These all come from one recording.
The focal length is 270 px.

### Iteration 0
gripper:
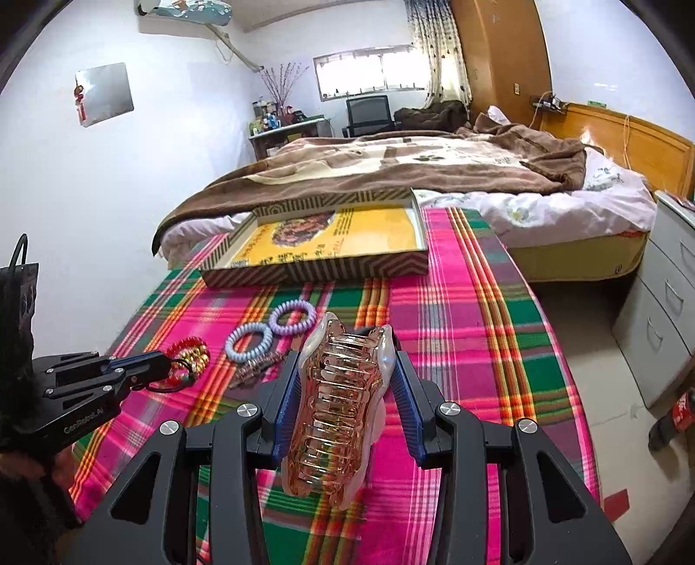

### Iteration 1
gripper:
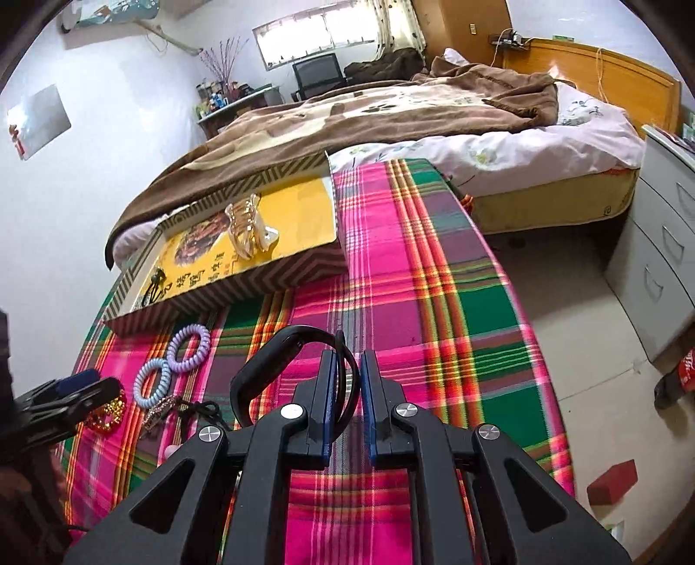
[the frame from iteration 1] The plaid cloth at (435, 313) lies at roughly 0.6 ft from the camera.
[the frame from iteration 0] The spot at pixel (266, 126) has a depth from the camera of 7.4 ft.

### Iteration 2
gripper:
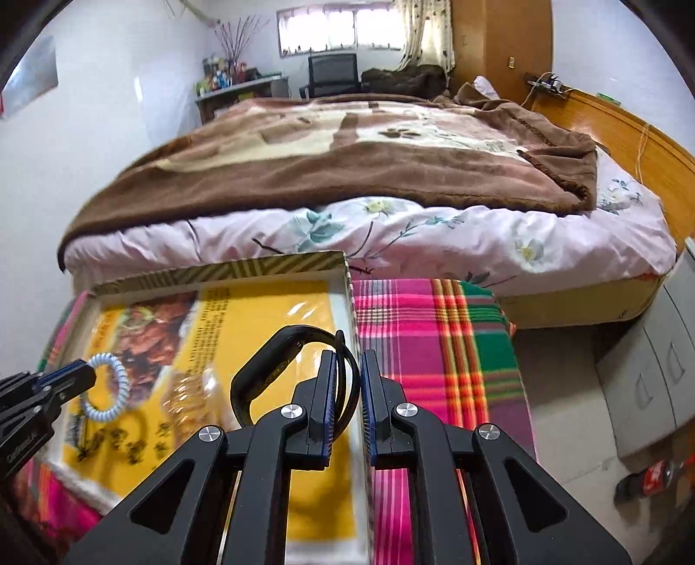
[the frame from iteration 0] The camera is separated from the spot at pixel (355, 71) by 6.9 ft.
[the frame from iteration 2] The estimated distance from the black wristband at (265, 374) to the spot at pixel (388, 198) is 1.3 ft.

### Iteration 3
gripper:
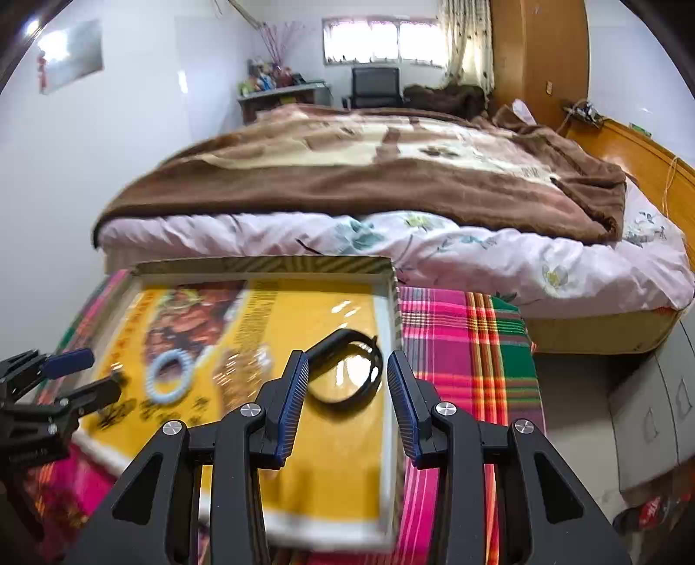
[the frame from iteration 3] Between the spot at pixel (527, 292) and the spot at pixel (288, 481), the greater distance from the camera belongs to the spot at pixel (527, 292).

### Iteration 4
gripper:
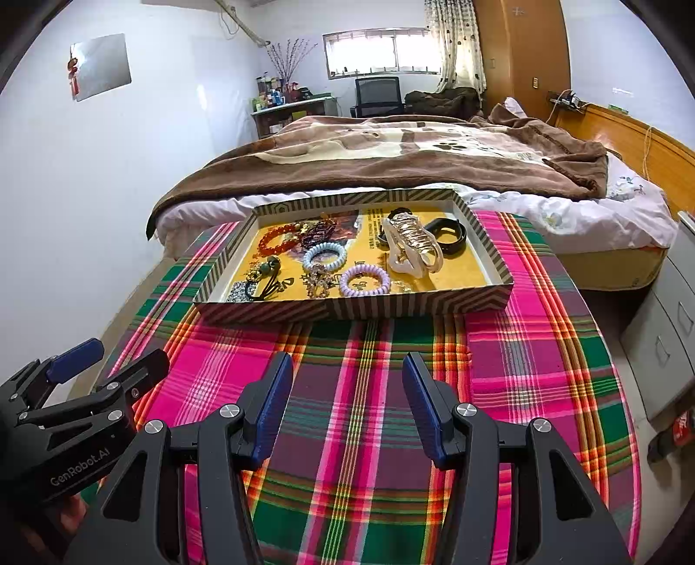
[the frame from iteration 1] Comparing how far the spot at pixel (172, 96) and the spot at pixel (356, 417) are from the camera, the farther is the spot at pixel (172, 96).
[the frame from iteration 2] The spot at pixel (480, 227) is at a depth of 1.3 ft.
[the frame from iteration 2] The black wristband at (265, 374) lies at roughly 0.4 ft from the camera.
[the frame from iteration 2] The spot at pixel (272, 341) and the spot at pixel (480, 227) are 1.3 ft apart.
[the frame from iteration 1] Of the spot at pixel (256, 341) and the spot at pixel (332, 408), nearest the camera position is the spot at pixel (332, 408).
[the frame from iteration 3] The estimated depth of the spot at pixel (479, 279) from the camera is 1.3 ft.
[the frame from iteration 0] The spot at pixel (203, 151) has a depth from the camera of 5.5 ft.
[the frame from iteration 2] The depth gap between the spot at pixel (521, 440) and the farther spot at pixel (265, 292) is 0.3 ft.
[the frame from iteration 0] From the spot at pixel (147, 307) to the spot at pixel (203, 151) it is 6.2 ft.
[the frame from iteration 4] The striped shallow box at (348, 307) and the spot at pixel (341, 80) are 9.2 ft apart.
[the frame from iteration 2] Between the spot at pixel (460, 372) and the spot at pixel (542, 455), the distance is 2.2 ft.
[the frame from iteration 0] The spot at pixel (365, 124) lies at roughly 7.6 ft from the camera.
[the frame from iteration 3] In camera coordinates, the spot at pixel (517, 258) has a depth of 1.2 ft.
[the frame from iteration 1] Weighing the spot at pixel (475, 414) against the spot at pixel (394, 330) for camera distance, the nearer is the spot at pixel (475, 414).
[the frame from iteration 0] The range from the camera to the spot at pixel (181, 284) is 1.3 ft.
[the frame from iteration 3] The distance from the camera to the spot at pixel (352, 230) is 1.4 ft.
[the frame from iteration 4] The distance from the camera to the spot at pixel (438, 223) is 1.1 ft.
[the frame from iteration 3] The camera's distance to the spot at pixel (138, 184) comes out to 1.9 ft.
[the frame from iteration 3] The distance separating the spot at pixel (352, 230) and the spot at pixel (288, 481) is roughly 1.2 ft.
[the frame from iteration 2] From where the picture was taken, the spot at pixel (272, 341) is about 0.4 ft away.
